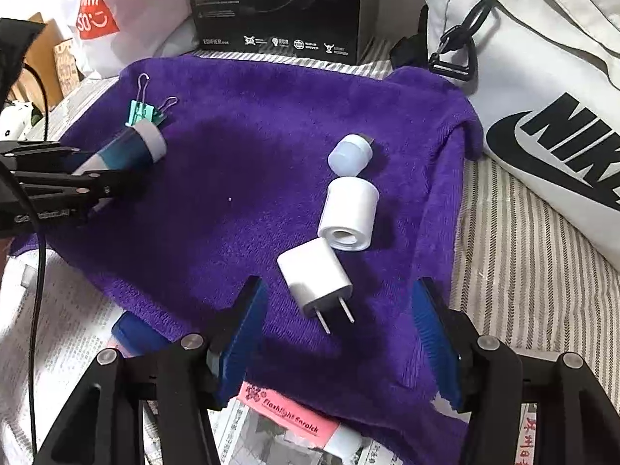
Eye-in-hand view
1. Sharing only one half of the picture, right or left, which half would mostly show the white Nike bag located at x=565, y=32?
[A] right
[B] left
A
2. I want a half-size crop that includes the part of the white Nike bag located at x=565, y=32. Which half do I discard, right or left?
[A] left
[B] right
A
